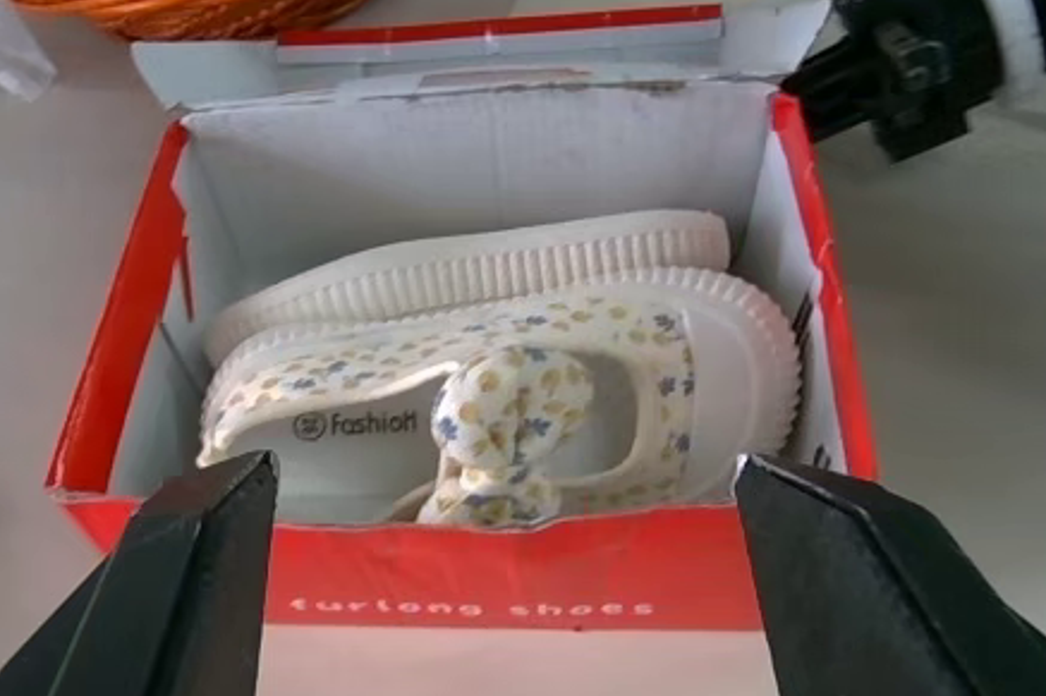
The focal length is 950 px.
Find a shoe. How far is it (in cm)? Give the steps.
Pixel: (400, 281)
Endpoints: (213, 321), (724, 225)
Size in pixels = √((724 - 213)² + (321 - 225)²) = 520 px
True size ≈ 15.6 cm
Depth = focal length × true size / size in pixels = 950 × 15.6 / 520 = 28.5 cm
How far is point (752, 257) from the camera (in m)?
0.296
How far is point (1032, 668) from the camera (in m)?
0.065
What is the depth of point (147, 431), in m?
0.269
